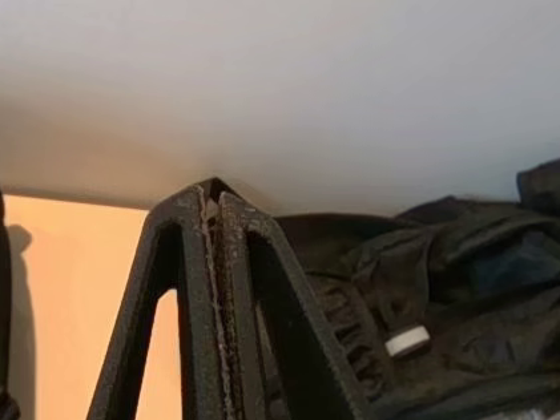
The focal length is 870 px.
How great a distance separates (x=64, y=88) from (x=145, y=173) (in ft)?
0.39

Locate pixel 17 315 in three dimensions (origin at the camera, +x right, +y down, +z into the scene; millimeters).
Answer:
(-229, 92, 727)

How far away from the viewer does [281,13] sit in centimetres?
67.2

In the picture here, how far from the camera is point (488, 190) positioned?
80.4cm

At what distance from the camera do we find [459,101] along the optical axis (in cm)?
73.0

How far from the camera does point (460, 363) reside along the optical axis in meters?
0.65

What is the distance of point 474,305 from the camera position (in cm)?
68.4

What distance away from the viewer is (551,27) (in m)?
0.68

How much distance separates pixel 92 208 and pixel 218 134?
0.15 metres

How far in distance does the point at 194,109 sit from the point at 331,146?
12.4cm

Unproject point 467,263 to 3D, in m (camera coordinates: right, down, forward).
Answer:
(0.144, 0.044, 0.714)

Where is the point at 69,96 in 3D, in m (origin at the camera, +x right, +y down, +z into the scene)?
(-0.183, -0.099, 0.737)

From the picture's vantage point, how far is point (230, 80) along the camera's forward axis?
0.72 meters

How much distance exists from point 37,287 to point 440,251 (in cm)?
34.5

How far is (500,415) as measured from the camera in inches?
27.21

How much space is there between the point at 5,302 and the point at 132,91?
0.23m

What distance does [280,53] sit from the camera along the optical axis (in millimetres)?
699

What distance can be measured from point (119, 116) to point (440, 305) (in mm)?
312
